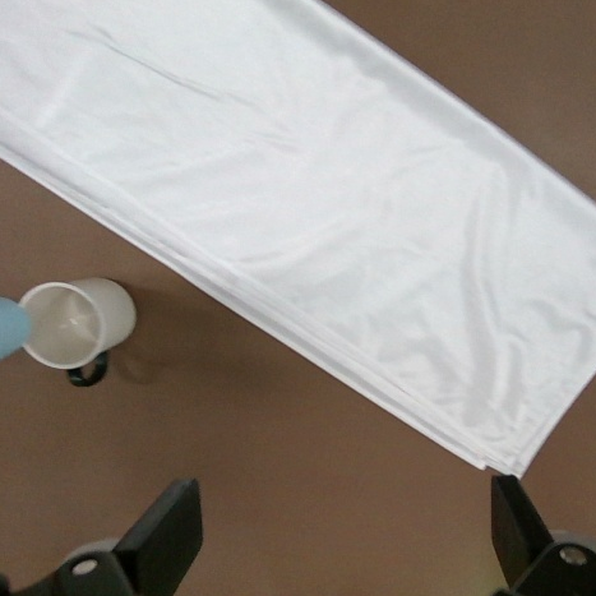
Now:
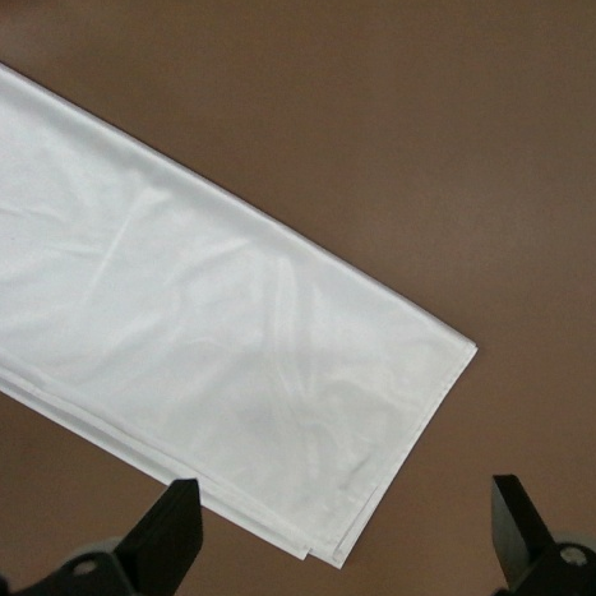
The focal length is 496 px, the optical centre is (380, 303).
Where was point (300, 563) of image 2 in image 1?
[478, 473]
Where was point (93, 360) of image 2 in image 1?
[286, 259]
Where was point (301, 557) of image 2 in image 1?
[481, 467]
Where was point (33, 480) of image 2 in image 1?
[216, 376]
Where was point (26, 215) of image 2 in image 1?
[225, 98]
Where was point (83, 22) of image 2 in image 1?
out of view
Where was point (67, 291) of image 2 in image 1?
[263, 184]
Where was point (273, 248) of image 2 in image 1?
[486, 153]
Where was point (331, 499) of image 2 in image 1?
[513, 413]
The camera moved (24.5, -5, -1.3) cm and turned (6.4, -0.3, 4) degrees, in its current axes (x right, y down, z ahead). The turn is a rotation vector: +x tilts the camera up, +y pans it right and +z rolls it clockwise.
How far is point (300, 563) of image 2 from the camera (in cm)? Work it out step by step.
Match in image 1: (478, 473)
Lens distortion: small
Corrected for the turn = (478, 473) rotated by (-6.4, 0.3, -4) degrees = (499, 530)
Shift in x = 499 - 300 = 199 px
Pixels from centre = 499 - 380 = 119 px
Depth = (focal length * move right - pixels from centre * move ahead) / shift = (496 * 24.5 - 119 * (-1.3)) / 199 = (12152 - (-154.7)) / 199 = 12306.7 / 199 = 61.8 cm
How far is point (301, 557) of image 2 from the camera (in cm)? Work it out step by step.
Match in image 1: (481, 467)
Lens distortion: small
Corrected for the turn = (481, 467) rotated by (-6.4, 0.3, -4) degrees = (502, 523)
Shift in x = 502 - 301 = 201 px
Pixels from centre = 502 - 380 = 122 px
Depth = (focal length * move right - pixels from centre * move ahead) / shift = (496 * 24.5 - 122 * (-1.3)) / 201 = (12152 - (-158.6)) / 201 = 12310.6 / 201 = 61.2 cm
